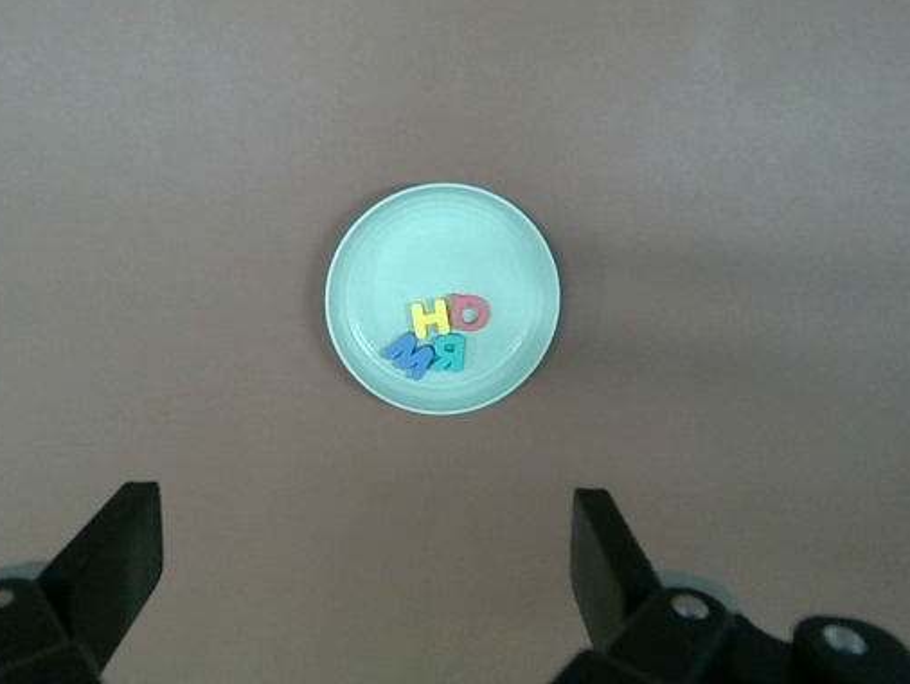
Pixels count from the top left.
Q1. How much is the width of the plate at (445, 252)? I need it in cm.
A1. 19.8

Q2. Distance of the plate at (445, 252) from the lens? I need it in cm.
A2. 60.8

